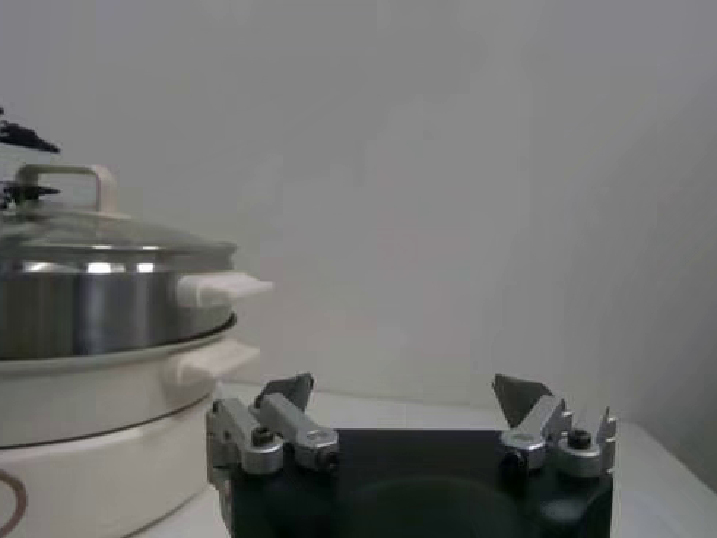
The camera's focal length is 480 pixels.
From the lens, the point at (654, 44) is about 23.9 in away.
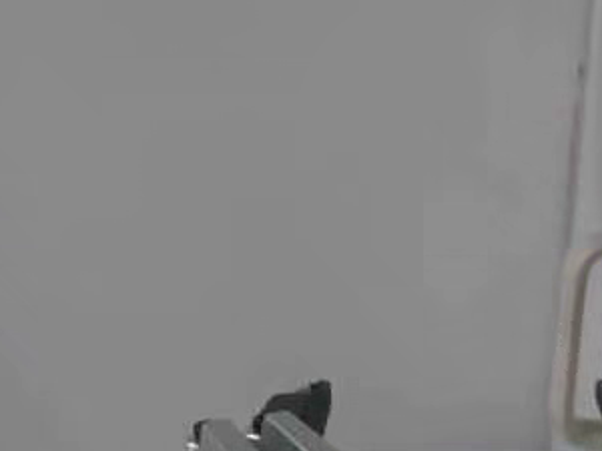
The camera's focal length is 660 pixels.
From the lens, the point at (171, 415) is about 26.9 in away.
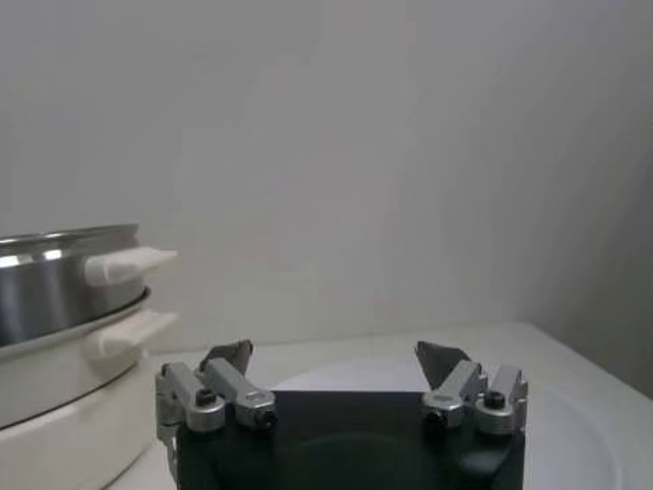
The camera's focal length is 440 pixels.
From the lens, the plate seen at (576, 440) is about 13.6 in away.
